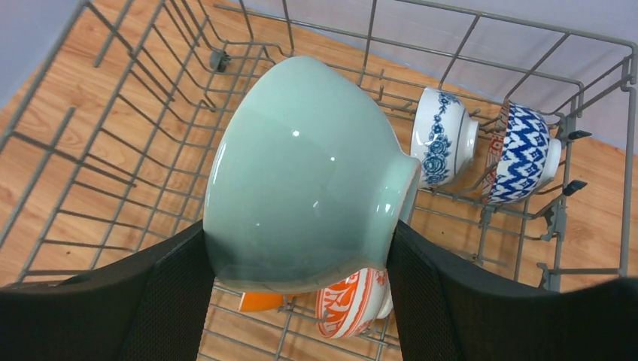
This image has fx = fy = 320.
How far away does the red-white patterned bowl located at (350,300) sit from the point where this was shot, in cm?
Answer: Approximately 29.7 cm
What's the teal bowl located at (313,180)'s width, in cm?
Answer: Approximately 7.1 cm
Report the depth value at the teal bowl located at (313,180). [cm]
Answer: Approximately 11.3 cm
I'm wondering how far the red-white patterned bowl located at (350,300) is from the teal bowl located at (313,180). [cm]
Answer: Approximately 21.8 cm
